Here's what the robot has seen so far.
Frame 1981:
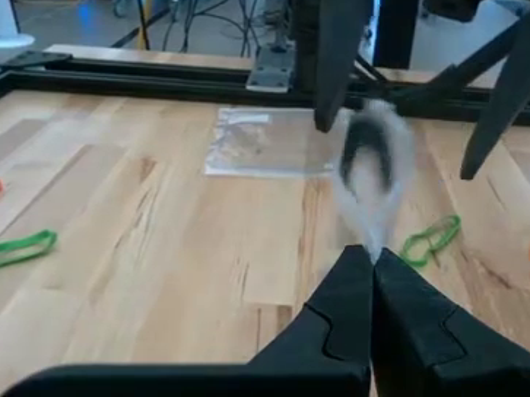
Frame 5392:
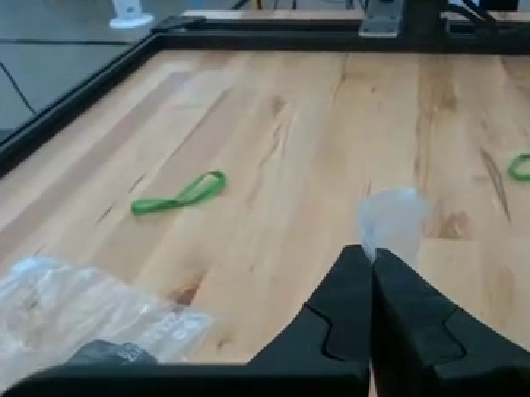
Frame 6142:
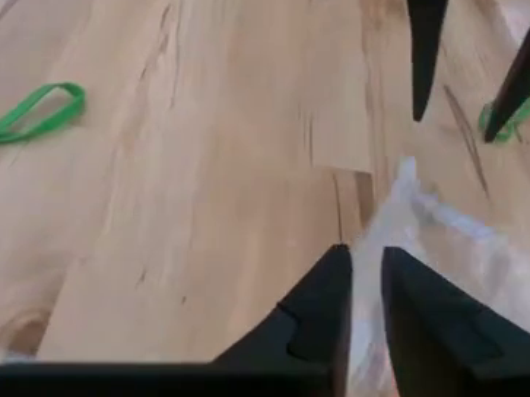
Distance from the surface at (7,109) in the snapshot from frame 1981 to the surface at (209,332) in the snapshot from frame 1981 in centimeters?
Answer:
41.3
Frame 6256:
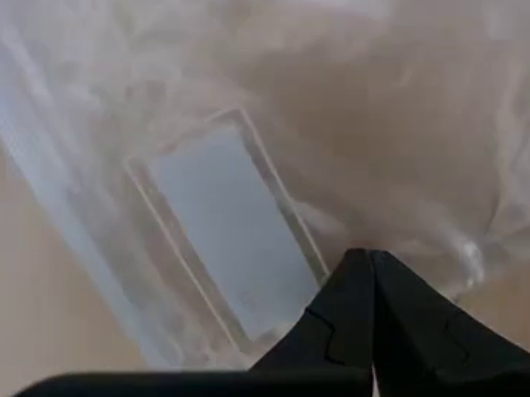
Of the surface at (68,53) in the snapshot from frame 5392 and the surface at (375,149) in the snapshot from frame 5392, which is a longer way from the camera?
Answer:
surface at (68,53) in the snapshot from frame 5392
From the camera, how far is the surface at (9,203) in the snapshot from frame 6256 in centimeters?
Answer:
9.9
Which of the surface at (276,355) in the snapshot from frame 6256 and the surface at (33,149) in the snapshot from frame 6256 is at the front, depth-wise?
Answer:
surface at (276,355) in the snapshot from frame 6256
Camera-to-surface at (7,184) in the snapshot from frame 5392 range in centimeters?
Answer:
44.8
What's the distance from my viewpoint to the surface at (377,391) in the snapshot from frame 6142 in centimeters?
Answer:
18.4
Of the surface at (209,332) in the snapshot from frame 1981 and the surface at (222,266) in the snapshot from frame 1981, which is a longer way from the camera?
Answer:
surface at (222,266) in the snapshot from frame 1981
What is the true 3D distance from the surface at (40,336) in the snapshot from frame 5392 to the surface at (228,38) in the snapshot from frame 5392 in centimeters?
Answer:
48.0
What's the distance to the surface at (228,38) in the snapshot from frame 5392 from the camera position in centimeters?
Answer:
66.2
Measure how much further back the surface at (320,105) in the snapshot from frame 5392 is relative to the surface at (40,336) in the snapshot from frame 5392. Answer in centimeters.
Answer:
20.2
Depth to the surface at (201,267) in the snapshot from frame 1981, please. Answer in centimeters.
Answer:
34.3
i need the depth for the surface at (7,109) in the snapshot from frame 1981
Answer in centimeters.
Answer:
56.6
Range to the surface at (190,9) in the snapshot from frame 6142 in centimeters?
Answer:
32.3
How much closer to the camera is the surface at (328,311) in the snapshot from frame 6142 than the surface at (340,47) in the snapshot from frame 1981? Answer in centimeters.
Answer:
7.3
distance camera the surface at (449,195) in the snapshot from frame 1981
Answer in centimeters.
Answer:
42.2
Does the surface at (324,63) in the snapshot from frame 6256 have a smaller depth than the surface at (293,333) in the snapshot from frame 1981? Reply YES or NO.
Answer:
NO
